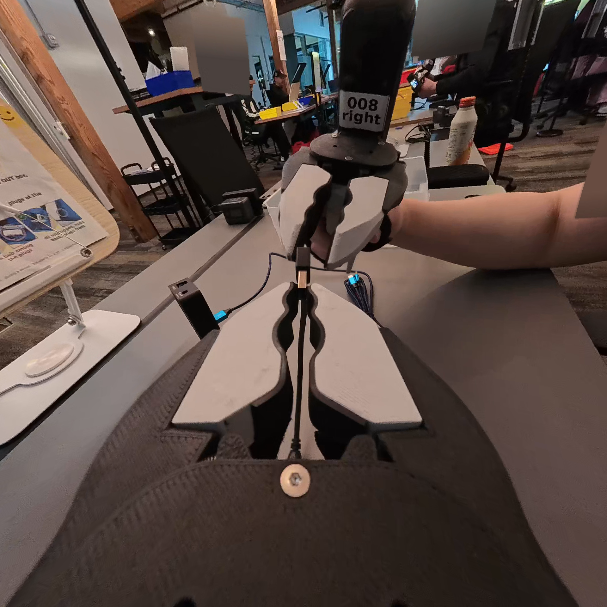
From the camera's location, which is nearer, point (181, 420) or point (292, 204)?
point (181, 420)

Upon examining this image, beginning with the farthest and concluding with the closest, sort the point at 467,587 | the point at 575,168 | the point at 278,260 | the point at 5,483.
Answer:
the point at 575,168 → the point at 278,260 → the point at 5,483 → the point at 467,587

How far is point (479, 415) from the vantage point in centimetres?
22.8

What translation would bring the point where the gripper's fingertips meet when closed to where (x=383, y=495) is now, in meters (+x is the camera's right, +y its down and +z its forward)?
(0.015, 0.045, -0.096)

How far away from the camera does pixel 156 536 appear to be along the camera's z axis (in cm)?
4.3

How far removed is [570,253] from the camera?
0.314 meters

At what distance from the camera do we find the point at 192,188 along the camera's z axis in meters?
2.418

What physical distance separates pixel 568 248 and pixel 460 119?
2.069ft

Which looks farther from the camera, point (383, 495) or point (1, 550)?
point (1, 550)

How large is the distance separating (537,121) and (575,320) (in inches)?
192.15

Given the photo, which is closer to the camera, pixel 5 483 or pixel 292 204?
pixel 292 204

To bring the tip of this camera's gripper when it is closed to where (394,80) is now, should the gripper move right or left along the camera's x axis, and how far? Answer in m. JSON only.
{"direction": "right", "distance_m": 0.065}

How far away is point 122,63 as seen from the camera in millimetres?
4210

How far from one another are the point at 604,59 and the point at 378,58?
4.745 m

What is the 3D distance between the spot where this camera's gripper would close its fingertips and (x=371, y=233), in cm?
6.0

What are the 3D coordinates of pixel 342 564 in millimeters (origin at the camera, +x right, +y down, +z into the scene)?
(6, 41, 40)

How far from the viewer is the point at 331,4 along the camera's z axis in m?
4.619

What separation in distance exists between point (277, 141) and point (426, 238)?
4.753 m

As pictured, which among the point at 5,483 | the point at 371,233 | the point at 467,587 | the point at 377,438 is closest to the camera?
the point at 467,587

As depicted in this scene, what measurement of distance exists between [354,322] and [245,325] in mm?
42

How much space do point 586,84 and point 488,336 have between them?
4841 mm

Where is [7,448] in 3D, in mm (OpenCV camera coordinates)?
(-340, 167, 293)

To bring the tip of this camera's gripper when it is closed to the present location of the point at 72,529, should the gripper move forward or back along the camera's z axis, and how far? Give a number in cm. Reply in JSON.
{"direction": "back", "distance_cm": 9.7}

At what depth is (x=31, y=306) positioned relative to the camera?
2.177m

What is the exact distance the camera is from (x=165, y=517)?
45 millimetres

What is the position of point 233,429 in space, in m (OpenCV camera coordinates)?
(-0.018, 0.032, 0.064)

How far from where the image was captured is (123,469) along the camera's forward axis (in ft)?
0.181
